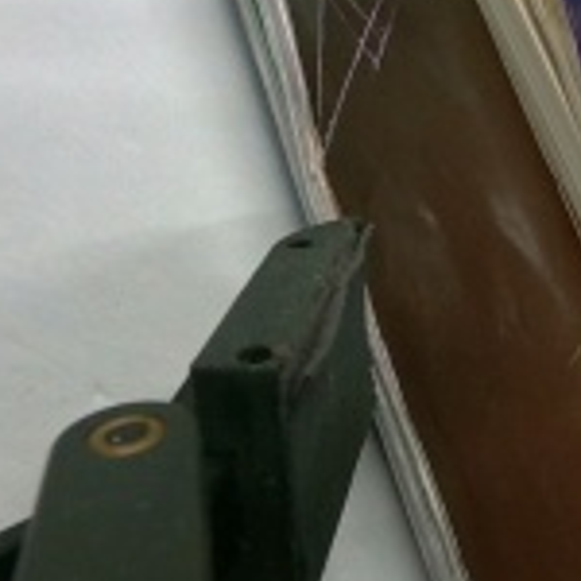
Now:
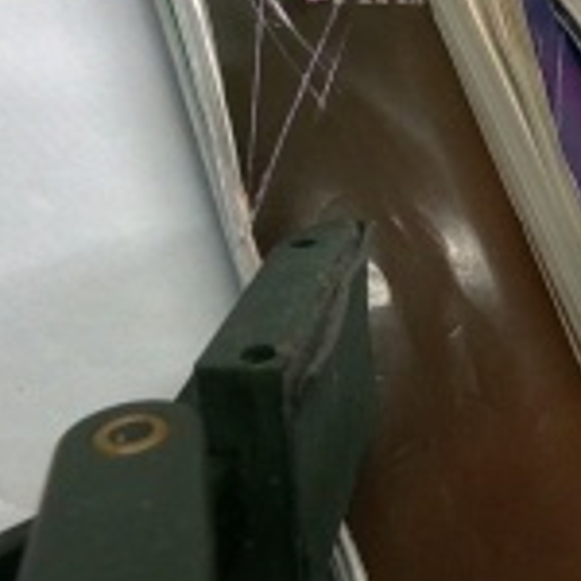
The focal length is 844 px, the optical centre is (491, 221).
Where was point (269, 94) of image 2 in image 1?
[331, 54]
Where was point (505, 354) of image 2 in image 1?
[542, 293]
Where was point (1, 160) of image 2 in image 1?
[96, 108]
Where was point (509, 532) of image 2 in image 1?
[548, 447]
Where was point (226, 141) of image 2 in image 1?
[299, 90]
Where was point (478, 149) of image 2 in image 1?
[515, 112]
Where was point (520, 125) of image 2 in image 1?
[555, 89]
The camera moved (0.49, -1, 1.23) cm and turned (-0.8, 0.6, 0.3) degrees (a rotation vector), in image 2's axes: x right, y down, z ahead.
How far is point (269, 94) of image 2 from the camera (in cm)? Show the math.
Match in image 1: (331, 54)
Lens distortion: small
Without the rotation = (331, 54) rotated by (0.8, -0.6, -0.3) degrees = (320, 42)
Shift in y = 42 - 94 = -52 px
Pixels from centre = 42 - 221 = -179 px
Depth = (focal length * move down - pixels from centre * move ahead) / shift = (844 * (-1) - (-179) * 1.23) / (-52) = (-844 - (-220.17)) / (-52) = -623.83 / (-52) = 12.0 cm
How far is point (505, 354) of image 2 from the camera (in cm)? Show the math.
Match in image 1: (542, 293)
Lens distortion: small
Without the rotation = (542, 293) rotated by (0.8, -0.6, -0.3) degrees = (533, 281)
Shift in y = 281 - 354 = -73 px
Pixels from centre = 281 - 221 = 60 px
Depth = (focal length * move down - pixels from centre * move ahead) / shift = (844 * (-1) - 60 * 1.23) / (-73) = (-844 - 73.8) / (-73) = -917.8 / (-73) = 12.6 cm
